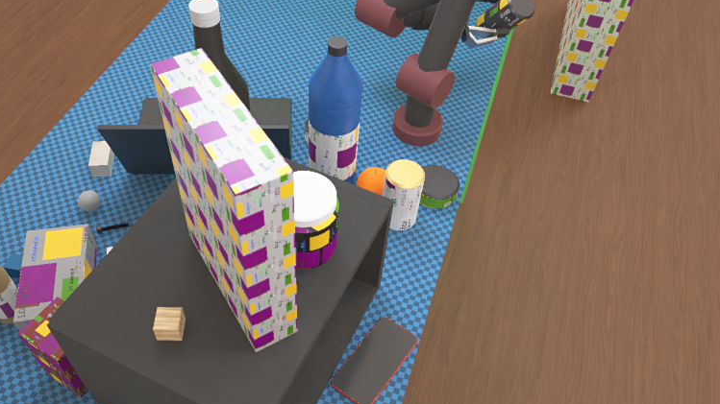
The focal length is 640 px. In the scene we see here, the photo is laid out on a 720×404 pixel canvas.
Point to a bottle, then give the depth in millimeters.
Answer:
[335, 113], 1033 millimeters

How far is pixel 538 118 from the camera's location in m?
2.561

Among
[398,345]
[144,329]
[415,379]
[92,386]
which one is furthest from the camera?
[415,379]

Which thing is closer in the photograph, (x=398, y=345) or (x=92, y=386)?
(x=92, y=386)

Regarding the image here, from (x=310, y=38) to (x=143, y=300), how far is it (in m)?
0.891

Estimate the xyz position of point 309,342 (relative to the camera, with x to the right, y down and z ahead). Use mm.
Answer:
(-60, 165, 752)

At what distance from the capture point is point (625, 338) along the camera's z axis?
1.948 metres

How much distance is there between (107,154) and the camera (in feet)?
3.871

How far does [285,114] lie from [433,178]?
33.7 cm

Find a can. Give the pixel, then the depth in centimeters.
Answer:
(508, 11), 131.6 centimeters

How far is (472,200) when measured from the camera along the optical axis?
2.263m

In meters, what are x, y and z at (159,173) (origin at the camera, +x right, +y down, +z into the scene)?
(-0.376, -0.054, 1.193)

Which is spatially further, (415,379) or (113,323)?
(415,379)

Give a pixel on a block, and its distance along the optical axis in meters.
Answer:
(101,159), 1.171 meters

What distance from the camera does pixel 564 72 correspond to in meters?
2.570

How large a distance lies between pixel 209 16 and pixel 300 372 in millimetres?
534

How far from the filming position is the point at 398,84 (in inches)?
47.99

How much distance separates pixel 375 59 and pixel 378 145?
0.276 metres

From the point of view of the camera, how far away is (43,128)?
2357 mm

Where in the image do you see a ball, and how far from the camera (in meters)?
[89, 201], 1.105 meters

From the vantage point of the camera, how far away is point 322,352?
969 millimetres
